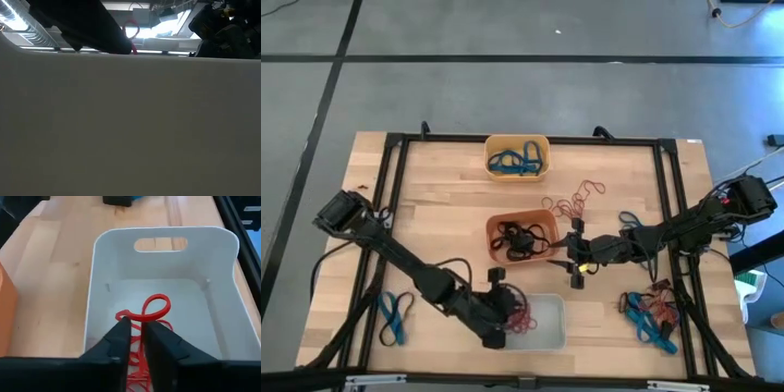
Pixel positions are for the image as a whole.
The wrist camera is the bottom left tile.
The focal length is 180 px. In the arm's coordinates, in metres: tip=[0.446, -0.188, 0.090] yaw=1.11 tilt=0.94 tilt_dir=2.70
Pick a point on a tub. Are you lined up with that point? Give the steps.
Tub: at (107, 267)
Where the gripper would land if lowered vertically: (131, 360)
Gap right in the image ≈ -0.026 m
Gap up in the image ≈ 0.092 m
Image right, in the arm's axes = (cos(yaw), sin(yaw)) = (cos(1.11), sin(1.11)) = (0.445, 0.896)
Image up, in the arm's axes = (-sin(yaw), cos(yaw)) = (-0.896, 0.445)
Move = gap right × image right + gap up × image up = -0.026 × (0.445, 0.896) + 0.092 × (-0.896, 0.445) = (-0.094, 0.018) m
Goal = tip + move = (0.446, -0.188) + (-0.094, 0.018) = (0.352, -0.170) m
Distance to move = √((-0.094)² + 0.018²) = 0.096 m
Lined up (within 0.02 m)? 0.096 ≥ 0.02, so no
